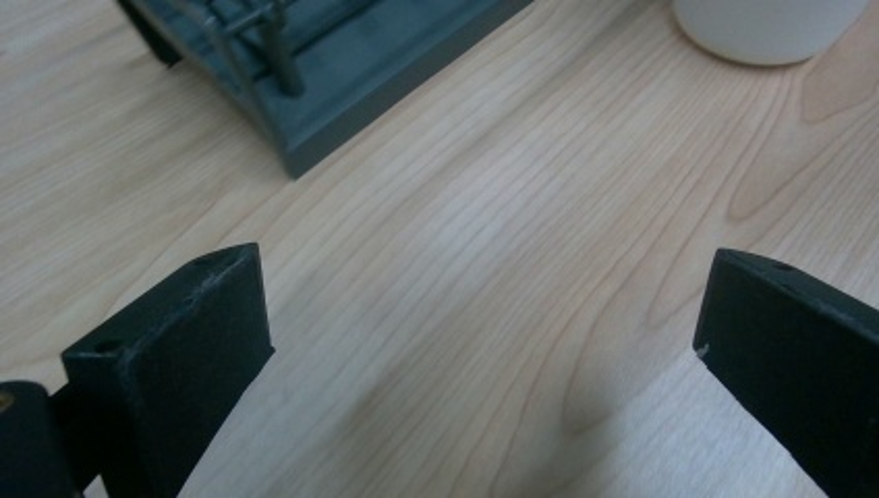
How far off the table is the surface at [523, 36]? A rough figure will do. 0.00 m
